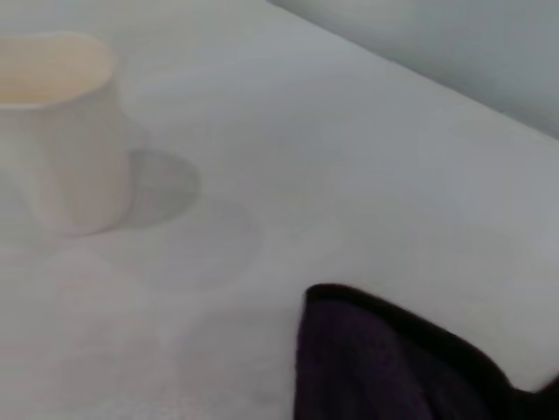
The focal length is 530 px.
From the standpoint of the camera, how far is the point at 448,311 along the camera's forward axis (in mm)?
253

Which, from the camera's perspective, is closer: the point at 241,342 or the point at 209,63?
the point at 241,342

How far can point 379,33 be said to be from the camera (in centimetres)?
42.2

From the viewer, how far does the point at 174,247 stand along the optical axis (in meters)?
0.280

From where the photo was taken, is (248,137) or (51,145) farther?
(248,137)

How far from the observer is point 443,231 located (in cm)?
29.4

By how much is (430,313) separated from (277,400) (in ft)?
0.274

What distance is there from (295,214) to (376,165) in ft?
0.225

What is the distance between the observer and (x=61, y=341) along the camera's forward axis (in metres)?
0.239

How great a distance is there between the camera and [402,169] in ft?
1.087

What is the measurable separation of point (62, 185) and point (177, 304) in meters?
0.079

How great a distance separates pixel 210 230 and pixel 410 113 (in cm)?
17.6

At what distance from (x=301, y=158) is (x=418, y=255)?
0.327 ft

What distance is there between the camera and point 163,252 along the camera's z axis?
27.8cm

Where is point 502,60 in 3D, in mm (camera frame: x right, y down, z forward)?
(148, -102, 363)

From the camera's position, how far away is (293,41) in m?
0.448

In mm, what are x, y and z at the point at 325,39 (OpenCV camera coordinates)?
(34, -146, 452)

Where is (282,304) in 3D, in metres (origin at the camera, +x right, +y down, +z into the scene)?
(-0.001, 0.045, 0.255)

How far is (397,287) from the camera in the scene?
0.863ft

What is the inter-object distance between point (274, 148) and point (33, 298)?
0.542ft

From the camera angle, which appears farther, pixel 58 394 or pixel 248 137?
pixel 248 137
